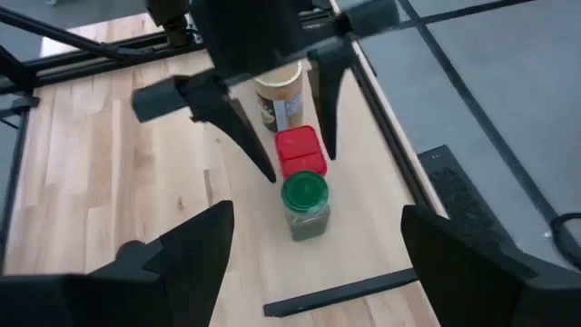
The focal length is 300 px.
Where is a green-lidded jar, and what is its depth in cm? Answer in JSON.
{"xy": [305, 189], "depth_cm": 27.3}
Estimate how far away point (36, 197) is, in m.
0.56
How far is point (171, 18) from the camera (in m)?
0.61
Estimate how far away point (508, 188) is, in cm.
139.9
